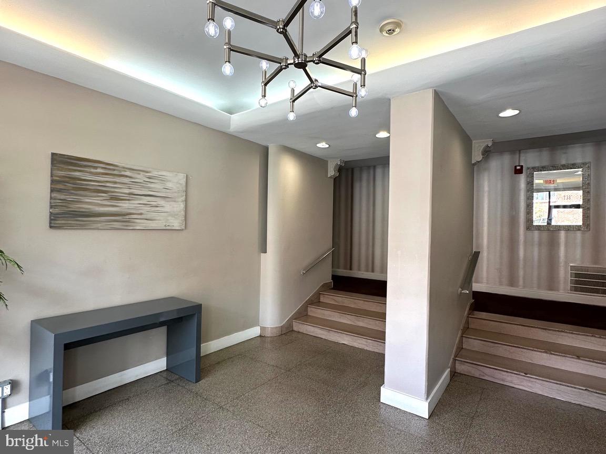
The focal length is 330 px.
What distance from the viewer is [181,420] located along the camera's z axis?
8.19 feet

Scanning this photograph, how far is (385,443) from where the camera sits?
2287mm

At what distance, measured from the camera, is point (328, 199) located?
5.43m

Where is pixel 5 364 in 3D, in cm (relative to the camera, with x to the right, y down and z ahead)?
(-216, 100, 238)

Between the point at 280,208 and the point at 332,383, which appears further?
the point at 280,208

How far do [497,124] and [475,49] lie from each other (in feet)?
4.73

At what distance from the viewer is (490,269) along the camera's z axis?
5.60 metres

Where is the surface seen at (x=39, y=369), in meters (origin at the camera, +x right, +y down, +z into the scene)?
(-1.90, 1.03, 2.37)

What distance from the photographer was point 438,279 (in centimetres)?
283

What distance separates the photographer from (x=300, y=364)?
3.57 meters

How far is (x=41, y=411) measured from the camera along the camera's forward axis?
2.34 meters

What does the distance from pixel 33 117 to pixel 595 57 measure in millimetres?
3918

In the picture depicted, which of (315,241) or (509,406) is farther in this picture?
(315,241)

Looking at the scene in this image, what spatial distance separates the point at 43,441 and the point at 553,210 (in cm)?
651

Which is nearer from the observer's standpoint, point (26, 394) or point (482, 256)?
point (26, 394)

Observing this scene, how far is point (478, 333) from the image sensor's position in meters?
3.79

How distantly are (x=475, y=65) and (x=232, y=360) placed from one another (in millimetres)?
3538

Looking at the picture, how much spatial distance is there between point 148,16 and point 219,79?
981 mm

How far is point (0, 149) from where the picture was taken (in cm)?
235

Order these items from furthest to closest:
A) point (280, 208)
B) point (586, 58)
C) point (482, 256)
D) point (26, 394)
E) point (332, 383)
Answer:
point (482, 256) > point (280, 208) > point (332, 383) > point (26, 394) > point (586, 58)

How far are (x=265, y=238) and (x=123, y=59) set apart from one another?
2557 millimetres

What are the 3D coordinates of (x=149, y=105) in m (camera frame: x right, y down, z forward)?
(-1.48, -1.17, 3.16)

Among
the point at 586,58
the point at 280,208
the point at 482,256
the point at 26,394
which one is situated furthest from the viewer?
the point at 482,256
